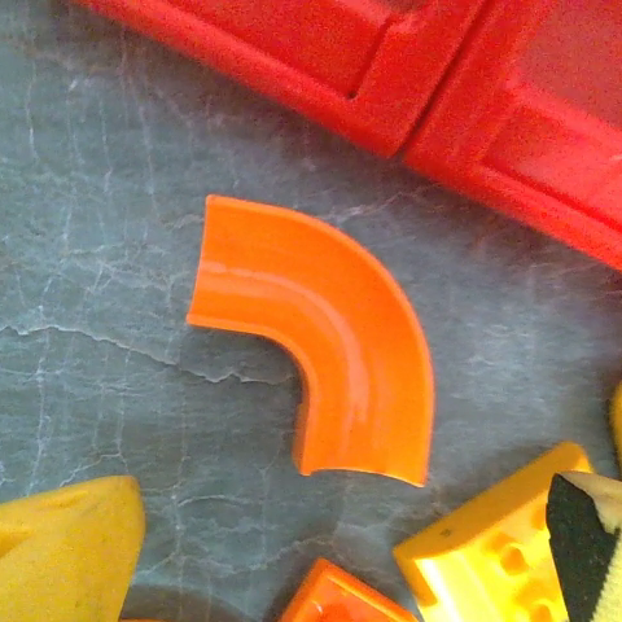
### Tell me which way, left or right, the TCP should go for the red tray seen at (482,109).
right

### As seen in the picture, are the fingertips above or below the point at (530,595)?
above

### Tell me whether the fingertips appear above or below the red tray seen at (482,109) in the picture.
below

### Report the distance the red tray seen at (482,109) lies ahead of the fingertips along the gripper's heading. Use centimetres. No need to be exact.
~5 centimetres

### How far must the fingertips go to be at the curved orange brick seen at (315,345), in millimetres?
~44 millimetres

